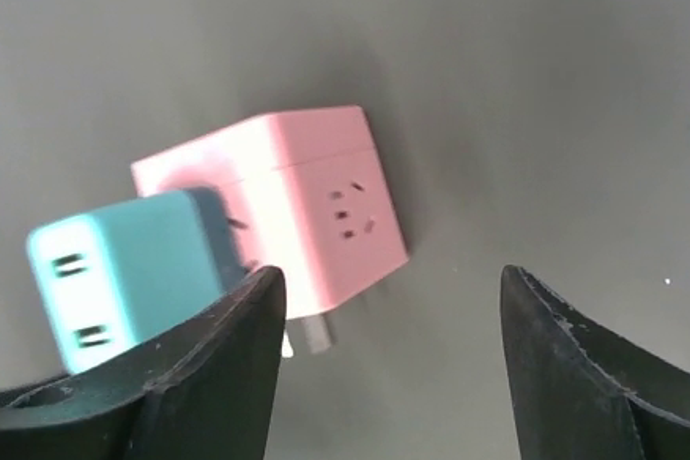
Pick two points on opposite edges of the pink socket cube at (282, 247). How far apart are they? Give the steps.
Actual size ≈ 5.8 cm
Edges: (241, 123), (305, 316)
Size in pixels = √((305 - 241)² + (316 - 123)²) = 203 px
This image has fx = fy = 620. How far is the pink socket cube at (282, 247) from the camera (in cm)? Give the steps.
Depth = focal length × actual size / size in pixels = 620 × 5.8 / 203 = 17.7 cm
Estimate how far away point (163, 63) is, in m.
0.261
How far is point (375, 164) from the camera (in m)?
0.218
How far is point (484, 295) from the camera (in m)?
0.218
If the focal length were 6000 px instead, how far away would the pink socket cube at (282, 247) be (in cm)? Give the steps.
Depth = focal length × actual size / size in pixels = 6000 × 5.8 / 203 = 171.4 cm
